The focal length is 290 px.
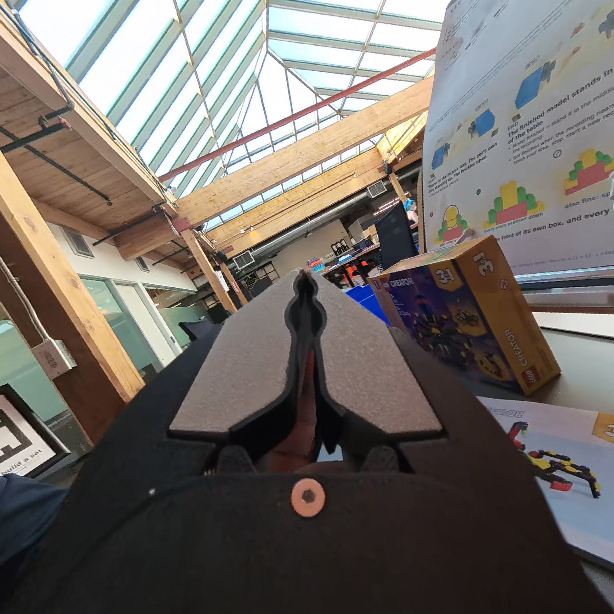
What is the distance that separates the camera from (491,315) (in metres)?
0.248

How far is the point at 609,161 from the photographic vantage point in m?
0.213

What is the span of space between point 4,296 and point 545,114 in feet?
4.591

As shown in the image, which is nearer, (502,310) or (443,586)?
(443,586)

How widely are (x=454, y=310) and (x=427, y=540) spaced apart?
26.5 cm

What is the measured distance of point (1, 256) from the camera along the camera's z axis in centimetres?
95.3

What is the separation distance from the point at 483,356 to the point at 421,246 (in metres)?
0.219

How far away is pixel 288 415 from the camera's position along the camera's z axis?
0.076m

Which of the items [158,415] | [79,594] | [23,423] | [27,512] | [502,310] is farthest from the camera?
[23,423]

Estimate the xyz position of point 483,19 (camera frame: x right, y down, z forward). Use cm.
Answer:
(22.2, -36.0, 35.1)

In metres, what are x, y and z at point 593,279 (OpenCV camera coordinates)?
(0.223, -0.022, 0.223)

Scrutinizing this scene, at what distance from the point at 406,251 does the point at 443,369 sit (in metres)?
1.581

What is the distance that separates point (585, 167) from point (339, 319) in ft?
0.900

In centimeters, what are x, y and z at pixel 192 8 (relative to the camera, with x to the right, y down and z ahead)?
(-151.0, -399.1, 374.3)

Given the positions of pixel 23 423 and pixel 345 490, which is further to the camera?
pixel 23 423

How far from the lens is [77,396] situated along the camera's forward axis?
3.258 feet

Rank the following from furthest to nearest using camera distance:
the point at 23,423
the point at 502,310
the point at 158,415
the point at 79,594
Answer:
the point at 23,423 > the point at 502,310 > the point at 158,415 > the point at 79,594

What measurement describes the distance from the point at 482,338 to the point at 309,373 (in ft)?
0.570

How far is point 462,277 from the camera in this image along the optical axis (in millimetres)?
246

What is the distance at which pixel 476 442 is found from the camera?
63 millimetres

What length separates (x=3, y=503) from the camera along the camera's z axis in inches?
12.09

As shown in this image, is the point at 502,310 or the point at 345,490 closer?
the point at 345,490

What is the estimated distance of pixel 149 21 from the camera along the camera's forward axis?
343.3 cm
